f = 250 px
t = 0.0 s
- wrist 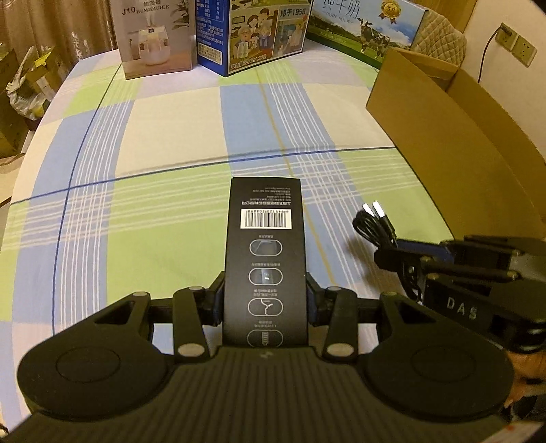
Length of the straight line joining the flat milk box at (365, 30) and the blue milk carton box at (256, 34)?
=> 282mm.
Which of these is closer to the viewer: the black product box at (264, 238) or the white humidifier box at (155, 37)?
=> The black product box.
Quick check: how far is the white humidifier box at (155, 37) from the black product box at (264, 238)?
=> 414mm.
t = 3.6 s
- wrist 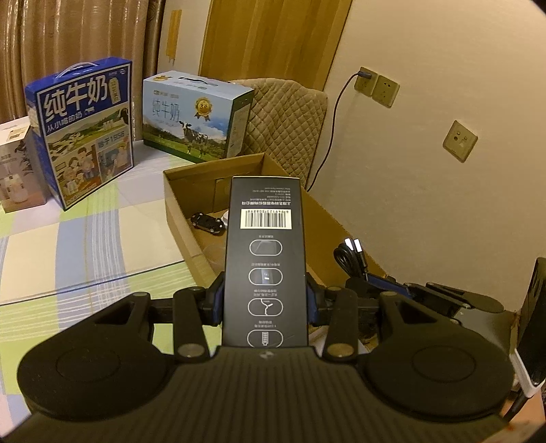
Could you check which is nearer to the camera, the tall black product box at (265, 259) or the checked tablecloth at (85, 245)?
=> The tall black product box.
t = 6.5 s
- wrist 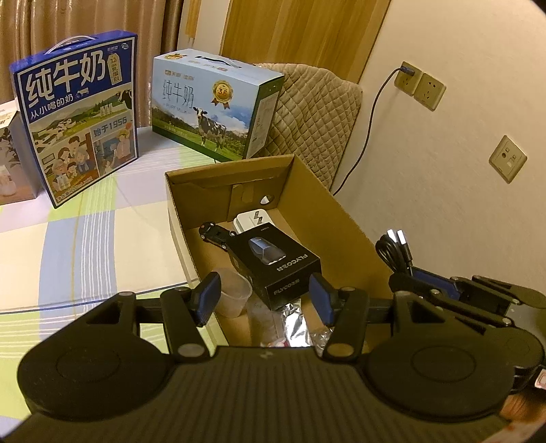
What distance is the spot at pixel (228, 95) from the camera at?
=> 443mm.
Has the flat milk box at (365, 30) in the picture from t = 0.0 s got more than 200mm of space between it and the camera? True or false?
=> True.
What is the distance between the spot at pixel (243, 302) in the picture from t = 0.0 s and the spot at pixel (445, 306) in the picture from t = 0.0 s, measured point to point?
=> 109mm.
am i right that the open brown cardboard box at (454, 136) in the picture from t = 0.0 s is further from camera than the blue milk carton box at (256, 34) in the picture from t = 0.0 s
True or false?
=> False.
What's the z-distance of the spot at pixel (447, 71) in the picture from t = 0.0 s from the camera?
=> 333mm.
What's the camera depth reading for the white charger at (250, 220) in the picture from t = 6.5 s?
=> 421mm.
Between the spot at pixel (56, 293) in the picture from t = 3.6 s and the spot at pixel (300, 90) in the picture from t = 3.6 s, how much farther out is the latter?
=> 494mm.
